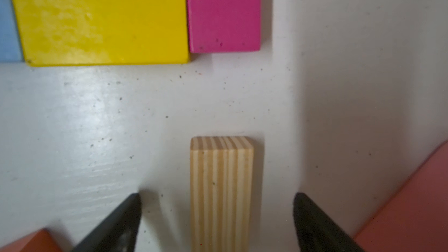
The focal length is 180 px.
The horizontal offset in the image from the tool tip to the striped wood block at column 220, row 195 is 0.2cm to the right.
